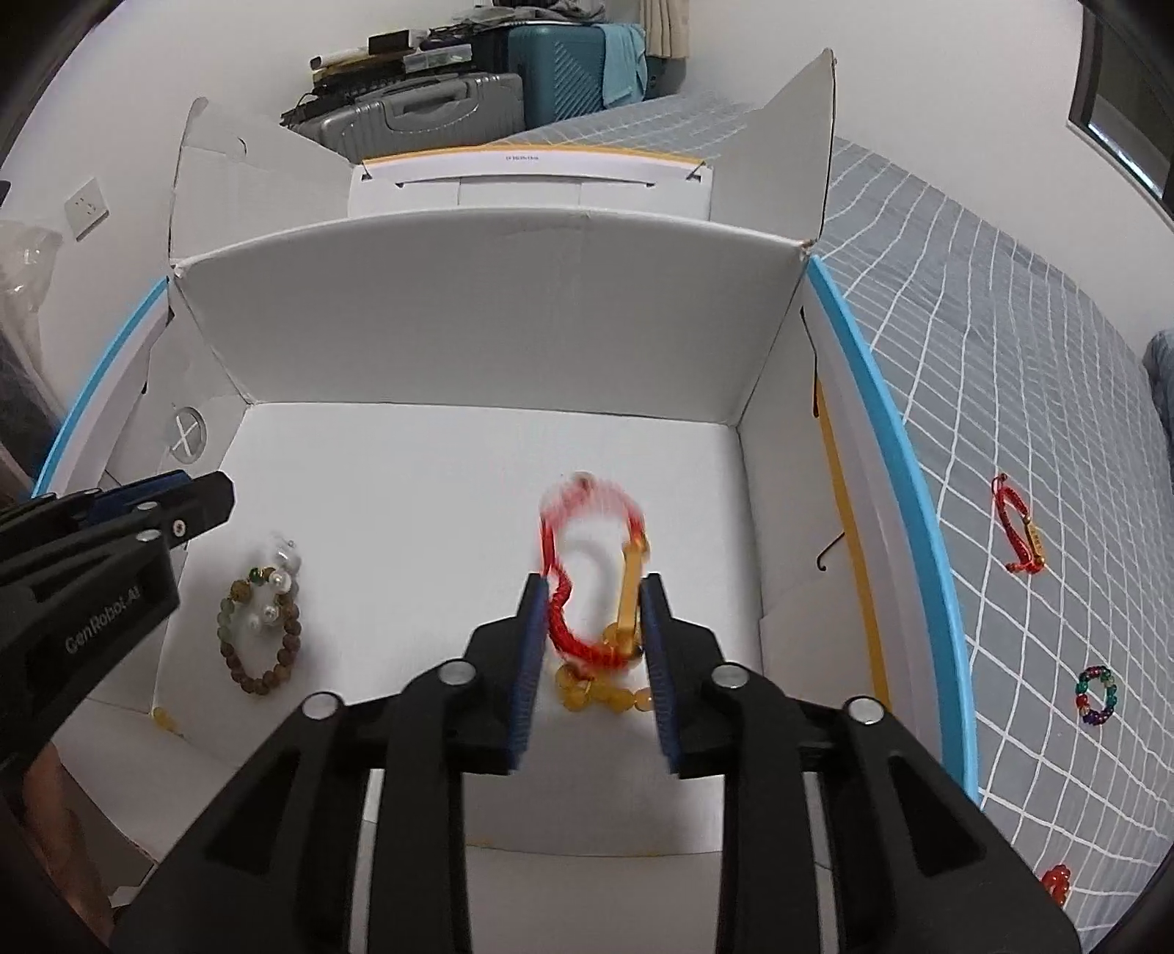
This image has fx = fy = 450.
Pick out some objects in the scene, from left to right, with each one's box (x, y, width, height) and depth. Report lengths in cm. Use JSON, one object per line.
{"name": "white cardboard box", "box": [39, 51, 937, 854], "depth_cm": 22.4}
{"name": "brown bead bracelet", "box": [217, 567, 85, 129], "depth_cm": 17.0}

